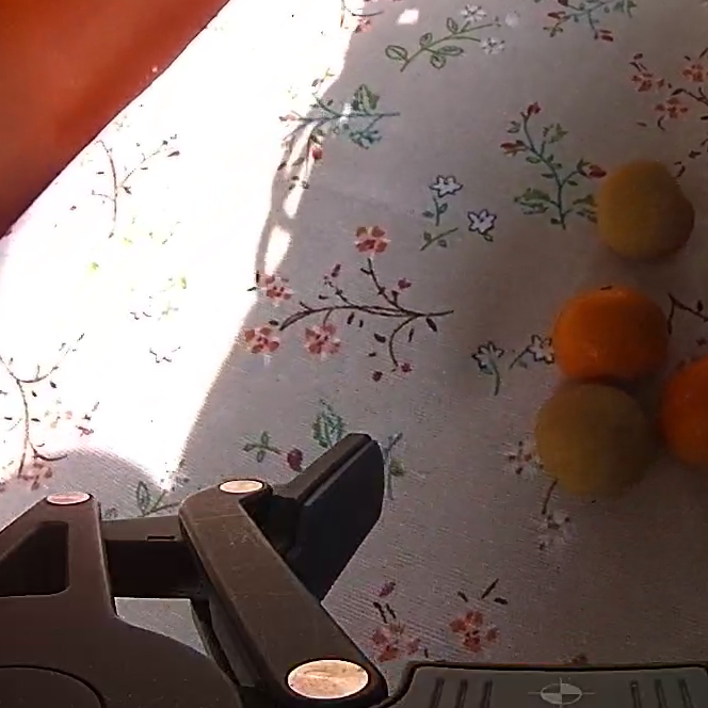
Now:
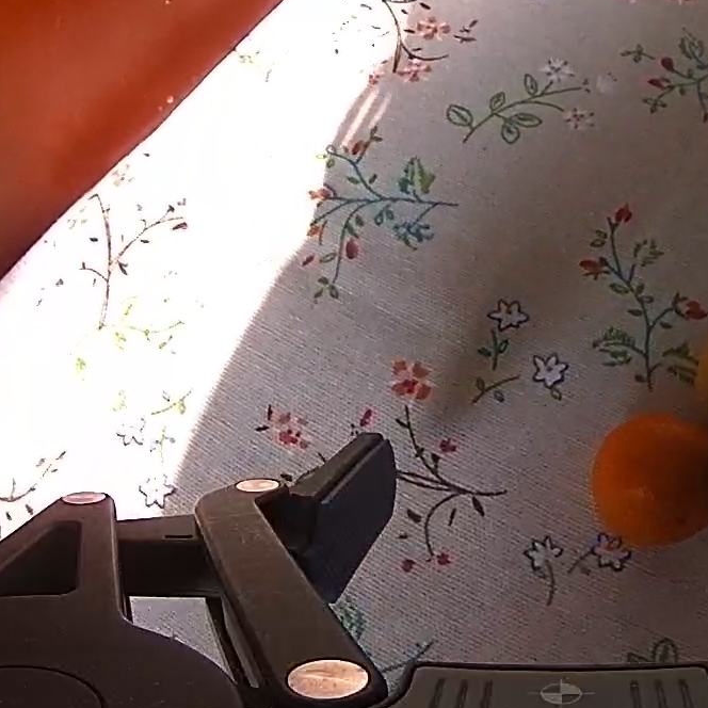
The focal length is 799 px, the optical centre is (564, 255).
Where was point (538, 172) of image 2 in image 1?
[463, 85]
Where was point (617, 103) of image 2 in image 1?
[523, 32]
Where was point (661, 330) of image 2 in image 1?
[570, 186]
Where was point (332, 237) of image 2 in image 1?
[300, 146]
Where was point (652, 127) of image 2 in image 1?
[552, 46]
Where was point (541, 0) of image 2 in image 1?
out of view
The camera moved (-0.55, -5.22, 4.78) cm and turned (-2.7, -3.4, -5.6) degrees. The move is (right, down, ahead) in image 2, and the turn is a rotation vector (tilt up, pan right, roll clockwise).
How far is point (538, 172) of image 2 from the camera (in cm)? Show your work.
Same point in image 1: (463, 85)
Lens distortion: small
With the camera's turn undone = (463, 85) rotated by (2.7, 3.4, 5.6) degrees = (529, 39)
Disparity in y = 39 - 172 = -133 px
Pixels from centre = 39 - 255 = -216 px
Depth = (focal length * move down - pixels from centre * move ahead) / disparity = (799 * (-5.22) - (-216) * 4.78) / (-133) = (-4170.78 - (-1032.48)) / (-133) = -3138.3 / (-133) = 23.6 cm
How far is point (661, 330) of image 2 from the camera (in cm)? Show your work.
Same point in image 1: (570, 186)
Lens distortion: small
With the camera's turn undone = (570, 186) rotated by (2.7, 3.4, 5.6) degrees = (626, 151)
Disparity in y = 151 - 330 = -179 px
Pixels from centre = 151 - 255 = -104 px
Depth = (focal length * move down - pixels from centre * move ahead) / disparity = (799 * (-5.22) - (-104) * 4.78) / (-179) = (-4170.78 - (-497.12)) / (-179) = -3673.66 / (-179) = 20.5 cm
